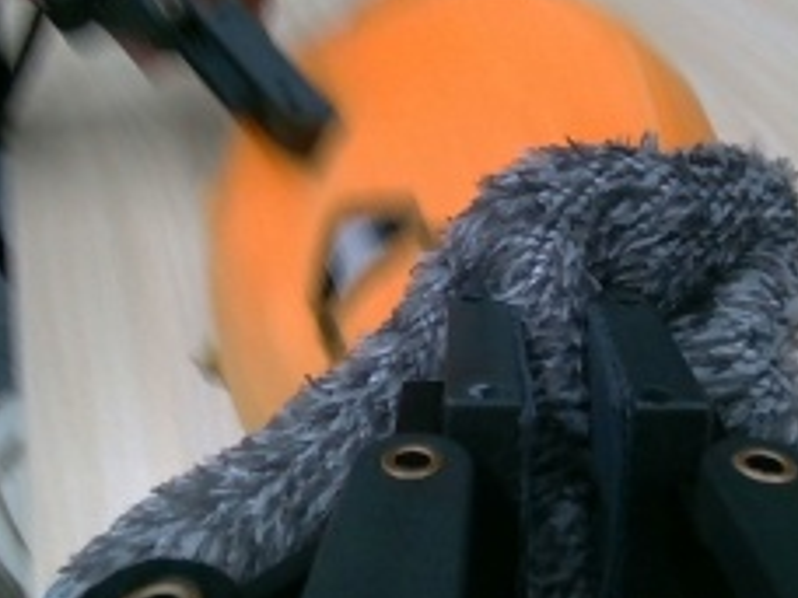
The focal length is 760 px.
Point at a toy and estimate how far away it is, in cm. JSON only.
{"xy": [428, 127], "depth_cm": 15.1}
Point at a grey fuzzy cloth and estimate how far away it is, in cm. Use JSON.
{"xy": [621, 239], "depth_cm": 11.2}
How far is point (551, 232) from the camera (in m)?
0.108
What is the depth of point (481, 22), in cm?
15.9
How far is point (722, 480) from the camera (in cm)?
6.7
